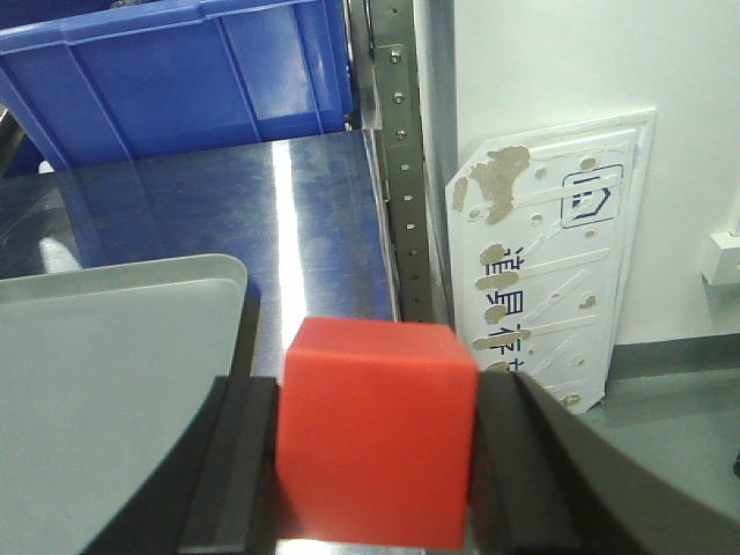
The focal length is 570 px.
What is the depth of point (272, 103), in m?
0.59
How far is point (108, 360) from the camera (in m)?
0.37
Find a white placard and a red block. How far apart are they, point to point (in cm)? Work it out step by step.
White placard: pixel (544, 266), depth ≈ 97.4 cm
Red block: pixel (380, 429), depth ≈ 9.4 cm
Gap across the image ≈ 29.5 cm
Depth gap = 97.4 - 9.4 = 88.0 cm
Distance = √(gap across the image² + depth gap²) = √(29.5² + 88.0²) = 92.8 cm
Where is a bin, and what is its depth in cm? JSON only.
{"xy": [175, 81], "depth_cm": 55.4}
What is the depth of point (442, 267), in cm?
103.8
